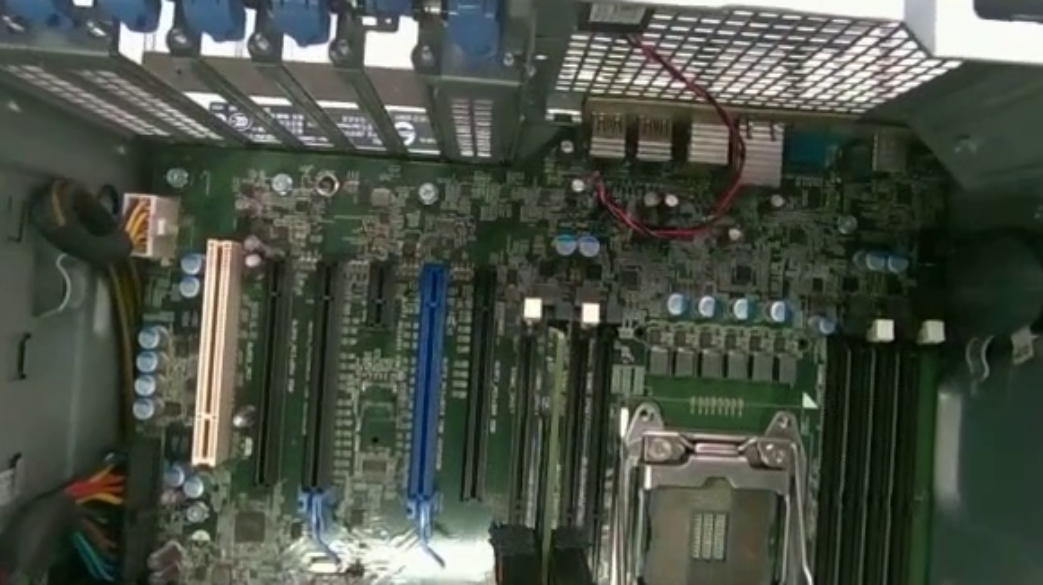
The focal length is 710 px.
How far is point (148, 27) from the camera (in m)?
0.170
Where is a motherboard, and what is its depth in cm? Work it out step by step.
Position in the image: (464, 357)
Endpoints: (137, 416), (826, 390)
Span in pixels = √((826 − 137)² + (416 − 390)²) = 689 px
Real span ≈ 27.1 cm
Depth = focal length × real span / span in pixels = 710 × 27.1 / 689 = 27.9 cm
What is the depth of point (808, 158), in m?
0.282
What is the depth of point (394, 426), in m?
0.280
